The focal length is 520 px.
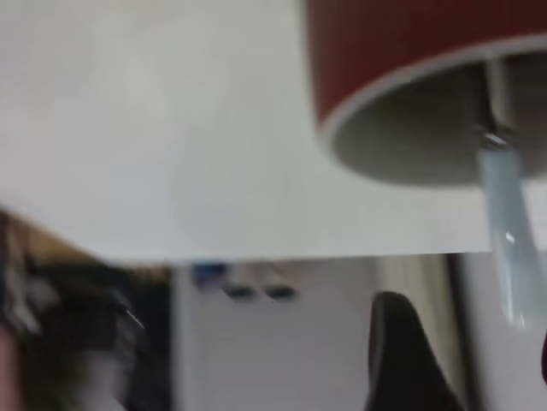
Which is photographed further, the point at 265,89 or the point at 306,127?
the point at 306,127

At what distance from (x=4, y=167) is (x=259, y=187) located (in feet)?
0.66

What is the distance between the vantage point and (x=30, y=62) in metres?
0.27

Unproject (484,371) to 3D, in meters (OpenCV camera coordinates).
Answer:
(0.460, 0.358, 1.188)

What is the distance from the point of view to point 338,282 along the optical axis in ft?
5.63

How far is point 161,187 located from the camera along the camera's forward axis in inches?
17.87

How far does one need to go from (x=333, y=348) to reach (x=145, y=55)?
4.944 feet

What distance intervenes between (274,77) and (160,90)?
67mm

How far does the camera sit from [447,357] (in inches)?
48.49

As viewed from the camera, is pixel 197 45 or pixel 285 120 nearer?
pixel 197 45

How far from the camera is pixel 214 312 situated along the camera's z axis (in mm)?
1740

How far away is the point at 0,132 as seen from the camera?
34.9 centimetres

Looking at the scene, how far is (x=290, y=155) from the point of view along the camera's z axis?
15.61 inches

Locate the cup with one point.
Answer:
(411, 52)

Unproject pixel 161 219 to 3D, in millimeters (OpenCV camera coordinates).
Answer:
(-122, 8, 543)

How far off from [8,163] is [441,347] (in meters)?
1.08

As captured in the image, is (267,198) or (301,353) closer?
(267,198)

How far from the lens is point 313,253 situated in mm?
719
